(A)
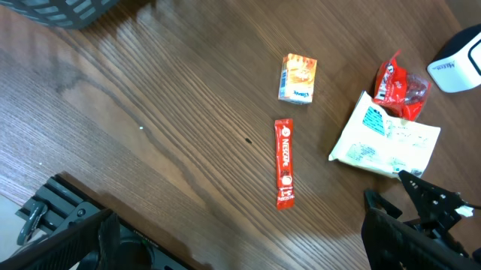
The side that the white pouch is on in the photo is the right.
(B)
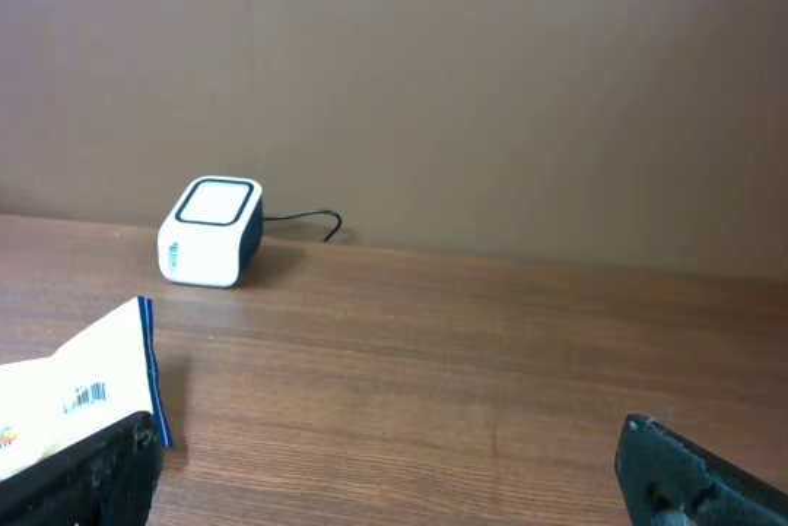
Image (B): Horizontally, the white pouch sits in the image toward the left.
